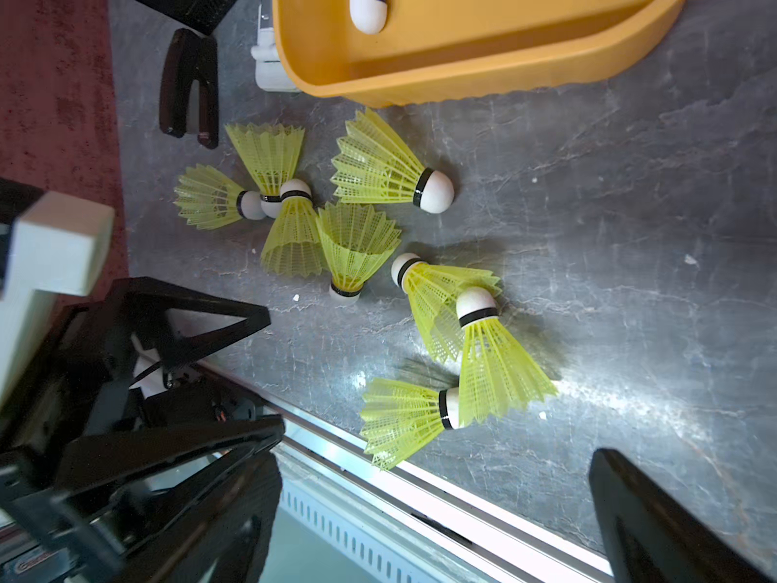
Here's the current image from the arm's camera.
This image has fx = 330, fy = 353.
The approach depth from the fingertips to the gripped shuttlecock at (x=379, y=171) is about 16.6 centimetres.
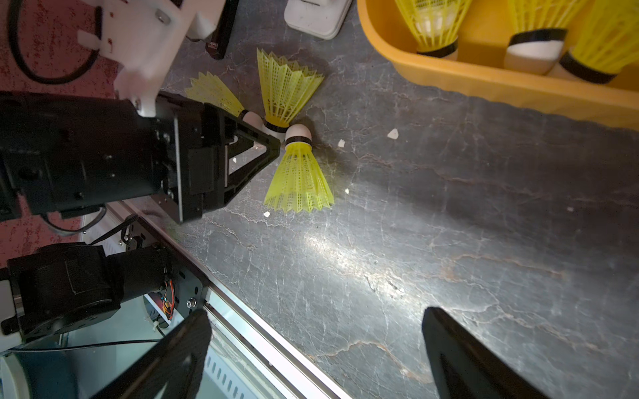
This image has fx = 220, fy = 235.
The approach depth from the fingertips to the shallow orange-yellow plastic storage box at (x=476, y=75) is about 6.7 centimetres.
